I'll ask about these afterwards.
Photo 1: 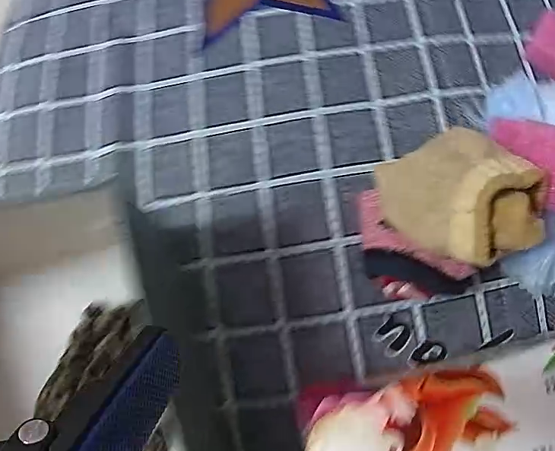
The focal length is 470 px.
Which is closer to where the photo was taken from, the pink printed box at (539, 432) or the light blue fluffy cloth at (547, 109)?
the pink printed box
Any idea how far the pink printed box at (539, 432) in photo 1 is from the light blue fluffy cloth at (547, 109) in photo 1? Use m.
approximately 0.184 meters
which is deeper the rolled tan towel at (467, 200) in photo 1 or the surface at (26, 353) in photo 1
the surface at (26, 353) in photo 1
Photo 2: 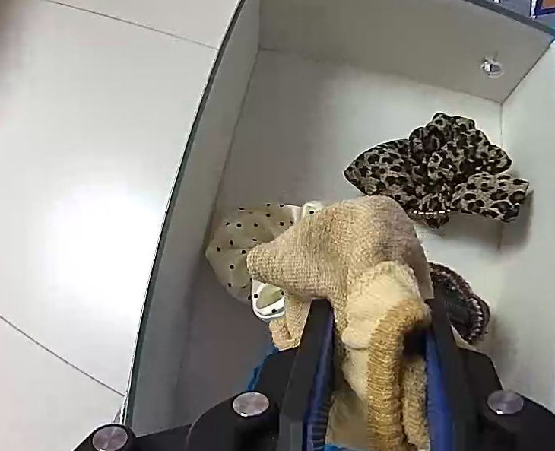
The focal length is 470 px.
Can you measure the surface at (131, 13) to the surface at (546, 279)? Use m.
approximately 1.141 meters
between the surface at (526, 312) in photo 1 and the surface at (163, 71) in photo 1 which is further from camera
the surface at (163, 71) in photo 1
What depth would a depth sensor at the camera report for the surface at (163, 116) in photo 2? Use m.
approximately 0.977 meters
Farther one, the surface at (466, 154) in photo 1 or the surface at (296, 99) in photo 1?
the surface at (296, 99) in photo 1
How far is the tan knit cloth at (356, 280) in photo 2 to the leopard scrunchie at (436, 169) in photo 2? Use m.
approximately 0.187 meters
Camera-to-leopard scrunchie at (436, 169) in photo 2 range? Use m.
approximately 0.274 meters
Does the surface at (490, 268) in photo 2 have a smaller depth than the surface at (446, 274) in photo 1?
no
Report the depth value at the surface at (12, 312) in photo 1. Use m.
approximately 0.277 meters
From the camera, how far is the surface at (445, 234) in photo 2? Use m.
approximately 0.303 meters
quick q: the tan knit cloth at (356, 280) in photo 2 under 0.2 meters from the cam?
yes
